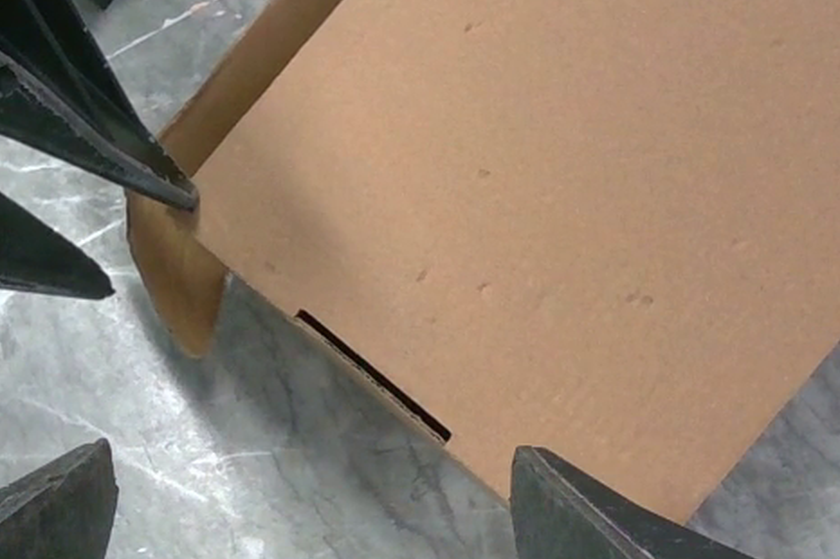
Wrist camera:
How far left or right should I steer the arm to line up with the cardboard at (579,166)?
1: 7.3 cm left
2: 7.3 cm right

2

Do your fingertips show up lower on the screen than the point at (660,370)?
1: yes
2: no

1

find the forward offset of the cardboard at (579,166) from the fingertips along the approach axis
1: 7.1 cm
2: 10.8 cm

2

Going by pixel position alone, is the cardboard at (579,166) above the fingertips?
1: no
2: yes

2

